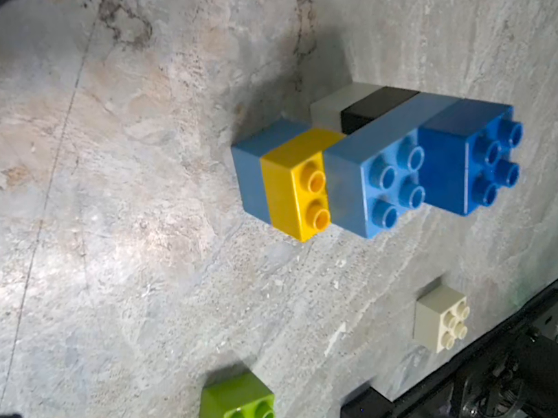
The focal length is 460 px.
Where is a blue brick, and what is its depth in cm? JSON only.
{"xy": [473, 133], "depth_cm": 16.7}
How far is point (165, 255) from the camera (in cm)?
19.6
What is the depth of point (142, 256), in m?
0.189
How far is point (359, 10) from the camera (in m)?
0.225
